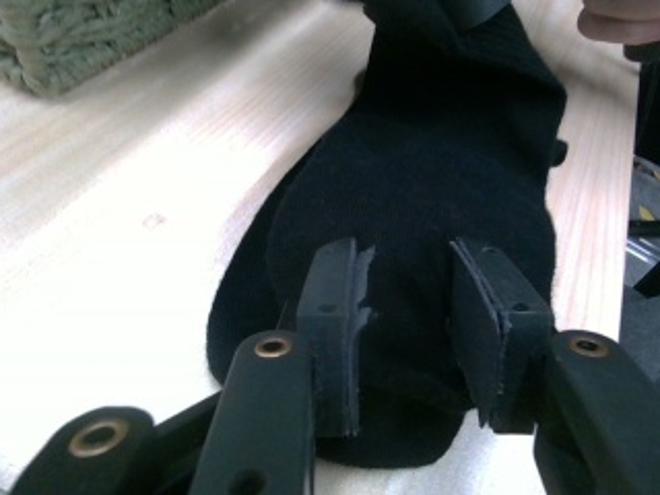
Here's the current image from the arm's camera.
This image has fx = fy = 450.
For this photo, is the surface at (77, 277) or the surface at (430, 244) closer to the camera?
the surface at (430, 244)

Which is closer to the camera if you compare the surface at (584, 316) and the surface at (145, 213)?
the surface at (145, 213)

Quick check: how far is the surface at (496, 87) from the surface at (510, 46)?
approximately 1.6cm

